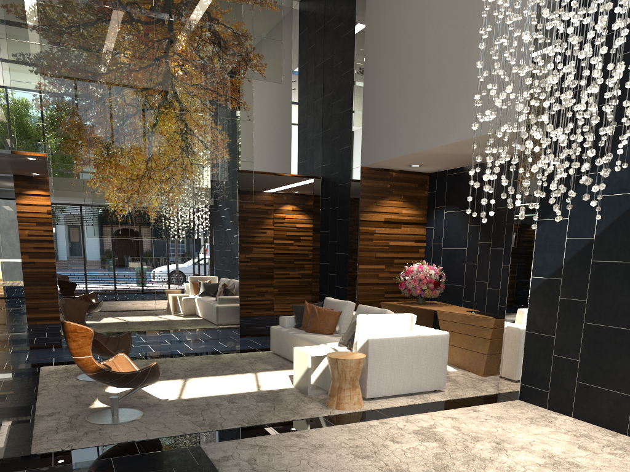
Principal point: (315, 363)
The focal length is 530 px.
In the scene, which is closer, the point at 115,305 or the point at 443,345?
the point at 443,345

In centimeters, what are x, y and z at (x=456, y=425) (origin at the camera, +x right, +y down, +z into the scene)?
(127, 56, 477)

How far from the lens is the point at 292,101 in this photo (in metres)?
8.87

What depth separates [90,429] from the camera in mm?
4499

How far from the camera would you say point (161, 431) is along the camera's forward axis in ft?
14.7

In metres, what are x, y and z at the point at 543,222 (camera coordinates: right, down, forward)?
(2.24, -1.38, 5.20)

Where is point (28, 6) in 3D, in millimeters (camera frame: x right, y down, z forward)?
(-3426, -4274, 6346)

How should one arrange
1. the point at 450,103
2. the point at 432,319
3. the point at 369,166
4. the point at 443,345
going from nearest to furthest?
the point at 443,345 < the point at 450,103 < the point at 369,166 < the point at 432,319

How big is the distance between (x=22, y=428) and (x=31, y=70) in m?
4.67

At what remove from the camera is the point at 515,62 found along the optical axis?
3.57 meters

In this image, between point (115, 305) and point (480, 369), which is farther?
point (115, 305)

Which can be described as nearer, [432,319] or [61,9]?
[61,9]

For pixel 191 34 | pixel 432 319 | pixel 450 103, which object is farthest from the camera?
pixel 432 319

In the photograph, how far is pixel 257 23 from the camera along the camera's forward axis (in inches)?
296

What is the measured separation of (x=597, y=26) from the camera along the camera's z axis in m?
3.27

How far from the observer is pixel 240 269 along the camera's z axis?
39.5ft

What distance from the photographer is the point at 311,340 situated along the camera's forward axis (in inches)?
262

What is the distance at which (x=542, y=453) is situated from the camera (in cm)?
414

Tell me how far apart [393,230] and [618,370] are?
15.7 feet

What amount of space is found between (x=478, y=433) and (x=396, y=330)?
5.26 ft

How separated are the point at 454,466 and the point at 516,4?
10.1 ft

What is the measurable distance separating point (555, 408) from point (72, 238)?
6.90 metres

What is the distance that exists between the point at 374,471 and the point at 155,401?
8.56ft
